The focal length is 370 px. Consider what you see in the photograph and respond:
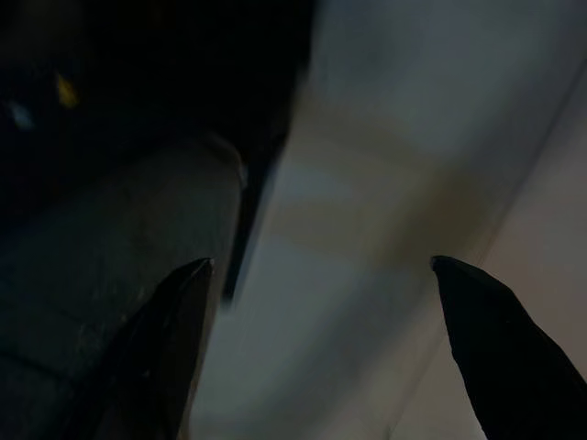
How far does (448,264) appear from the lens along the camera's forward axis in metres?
0.107

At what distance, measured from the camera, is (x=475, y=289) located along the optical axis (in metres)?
0.092

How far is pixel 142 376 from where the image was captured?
0.218ft

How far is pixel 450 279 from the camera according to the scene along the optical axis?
0.105m

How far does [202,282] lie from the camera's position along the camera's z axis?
0.100 m

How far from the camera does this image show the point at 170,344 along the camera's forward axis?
7.6 cm

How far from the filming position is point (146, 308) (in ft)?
0.266

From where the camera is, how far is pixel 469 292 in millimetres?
95

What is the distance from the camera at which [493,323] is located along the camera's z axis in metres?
0.085
